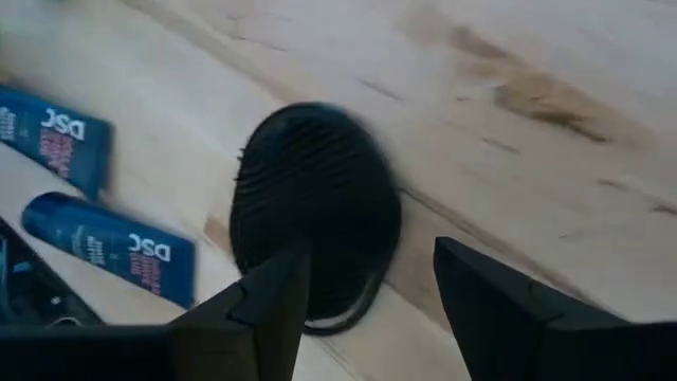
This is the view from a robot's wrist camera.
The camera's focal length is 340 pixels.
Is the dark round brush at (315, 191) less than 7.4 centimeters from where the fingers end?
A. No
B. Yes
B. Yes
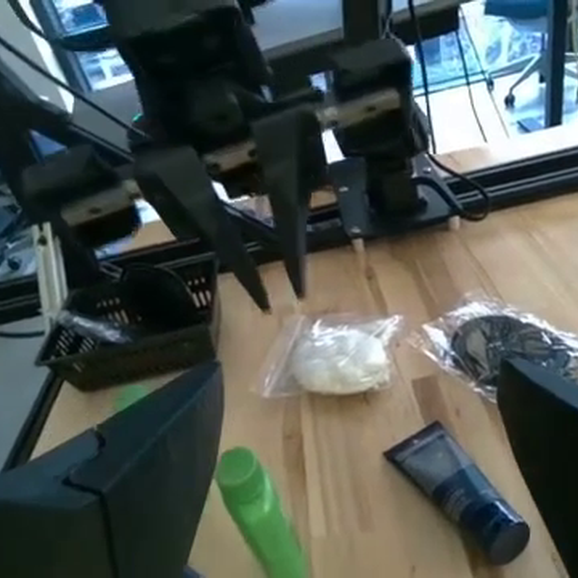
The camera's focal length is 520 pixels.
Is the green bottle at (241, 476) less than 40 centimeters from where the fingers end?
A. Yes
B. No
A. Yes
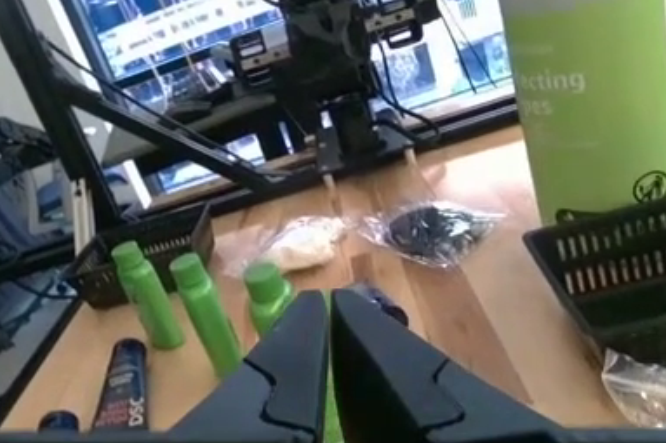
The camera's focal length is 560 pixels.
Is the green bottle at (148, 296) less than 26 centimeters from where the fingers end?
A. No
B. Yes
A. No
